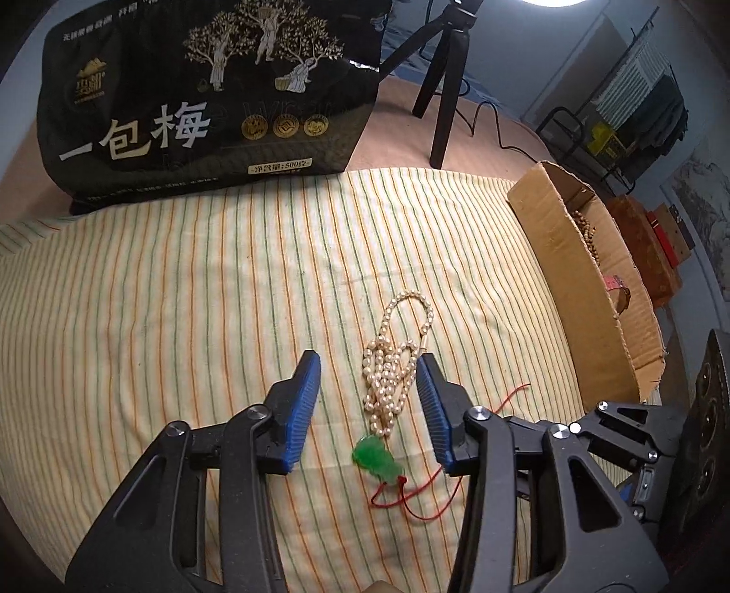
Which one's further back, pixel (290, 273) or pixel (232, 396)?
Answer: pixel (290, 273)
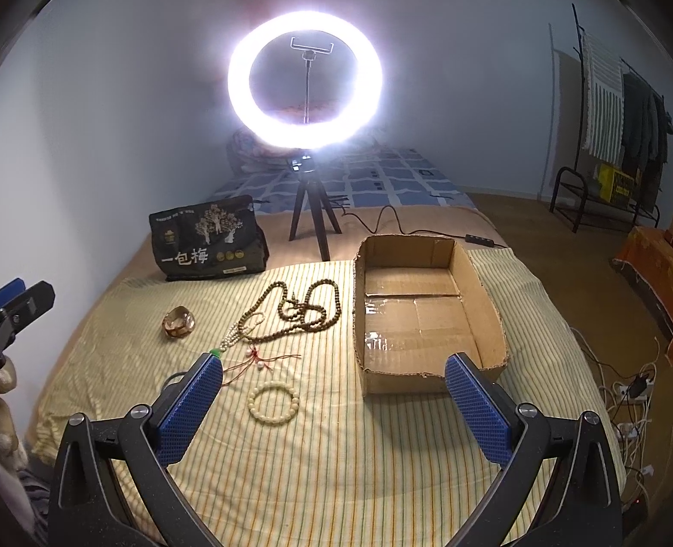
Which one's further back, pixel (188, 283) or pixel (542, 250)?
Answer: pixel (542, 250)
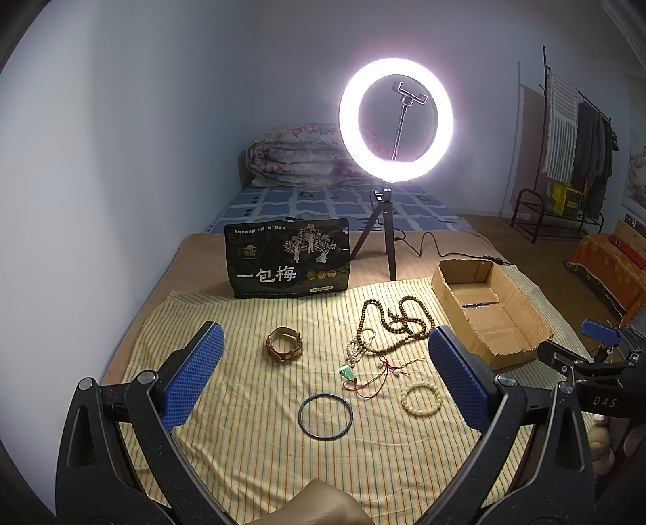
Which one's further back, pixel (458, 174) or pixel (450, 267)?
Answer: pixel (458, 174)
